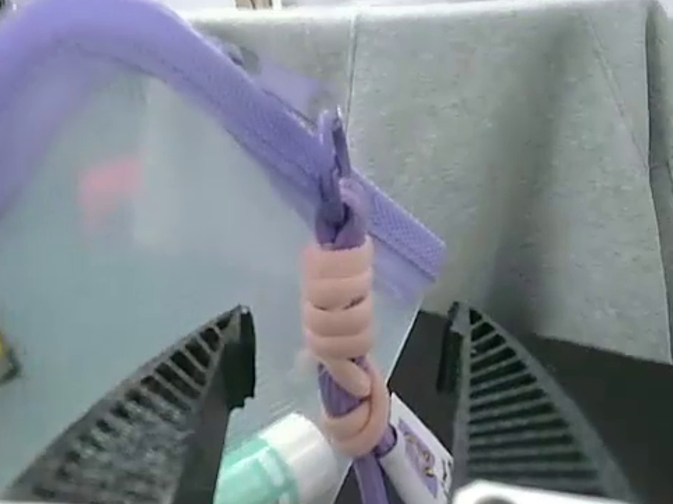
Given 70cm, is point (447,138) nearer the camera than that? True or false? true
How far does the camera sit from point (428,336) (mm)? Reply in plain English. From where the picture was taken, point (428,336) is about 458mm away.
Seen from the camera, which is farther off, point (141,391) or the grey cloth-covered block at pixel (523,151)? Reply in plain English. Of the pair point (141,391) and the grey cloth-covered block at pixel (523,151), the one farther out is the grey cloth-covered block at pixel (523,151).
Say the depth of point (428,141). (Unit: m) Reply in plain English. The estimated depth of point (428,141) from the camera is 0.575m.
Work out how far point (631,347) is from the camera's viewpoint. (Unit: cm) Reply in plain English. Relative to the camera, point (631,347) sits at a depth of 57.8cm.
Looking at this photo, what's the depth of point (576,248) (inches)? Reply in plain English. The estimated depth of point (576,248) from the camera is 23.3in.
